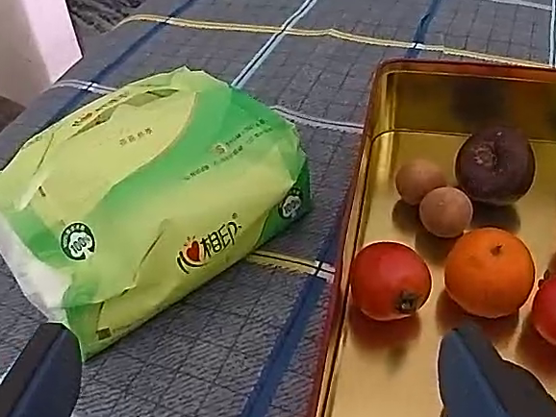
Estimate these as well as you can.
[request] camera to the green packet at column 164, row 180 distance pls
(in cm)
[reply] 24.2 centimeters
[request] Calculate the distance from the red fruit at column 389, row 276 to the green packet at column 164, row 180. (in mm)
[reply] 98 millimeters
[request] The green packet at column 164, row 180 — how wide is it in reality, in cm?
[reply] 13.7 centimeters
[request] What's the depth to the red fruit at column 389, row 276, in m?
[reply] 0.223 meters
